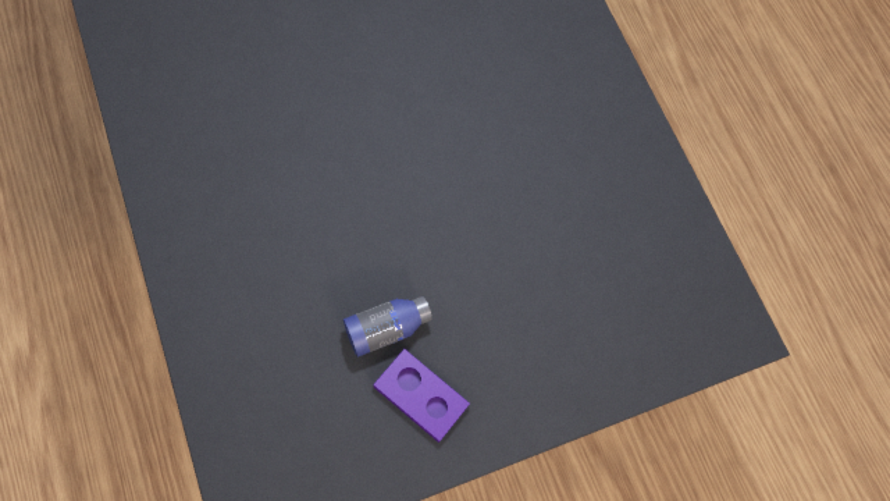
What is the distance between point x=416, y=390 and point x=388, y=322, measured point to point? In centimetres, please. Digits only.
8.4
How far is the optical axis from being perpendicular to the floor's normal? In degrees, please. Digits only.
69
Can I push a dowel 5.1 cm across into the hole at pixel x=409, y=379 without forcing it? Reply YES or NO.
NO
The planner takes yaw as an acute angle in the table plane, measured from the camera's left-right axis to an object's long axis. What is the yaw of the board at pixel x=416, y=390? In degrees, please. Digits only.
39
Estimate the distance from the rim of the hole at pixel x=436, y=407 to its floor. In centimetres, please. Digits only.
1.0
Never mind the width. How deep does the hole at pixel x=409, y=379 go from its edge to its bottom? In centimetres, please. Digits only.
1.1
